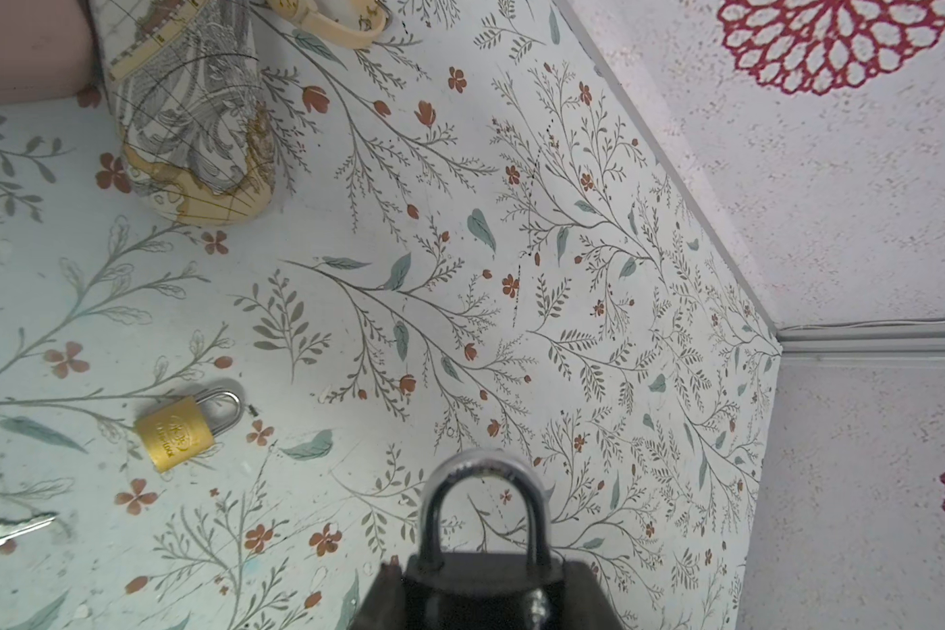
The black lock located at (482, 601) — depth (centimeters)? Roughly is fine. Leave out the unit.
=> 8
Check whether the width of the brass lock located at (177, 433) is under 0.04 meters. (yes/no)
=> yes
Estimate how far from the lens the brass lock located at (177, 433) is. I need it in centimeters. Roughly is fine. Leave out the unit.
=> 21
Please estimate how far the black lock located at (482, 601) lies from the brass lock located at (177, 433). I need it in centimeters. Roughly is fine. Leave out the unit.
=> 19
